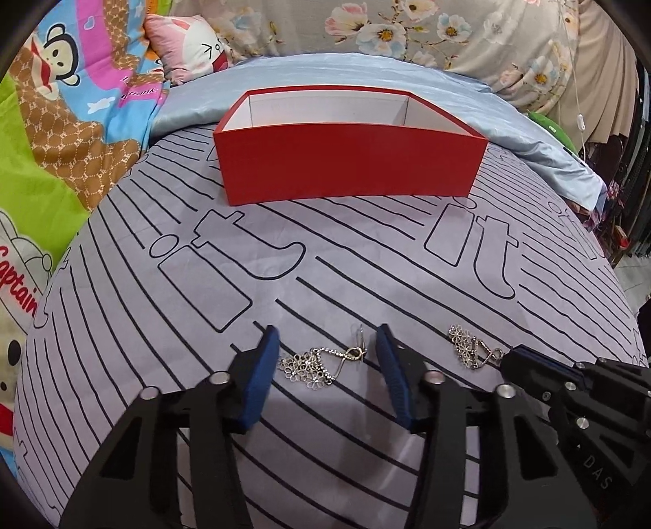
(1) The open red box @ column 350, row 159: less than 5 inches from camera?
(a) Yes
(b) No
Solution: b
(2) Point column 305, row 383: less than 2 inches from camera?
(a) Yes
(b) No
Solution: b
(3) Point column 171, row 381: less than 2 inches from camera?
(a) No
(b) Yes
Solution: a
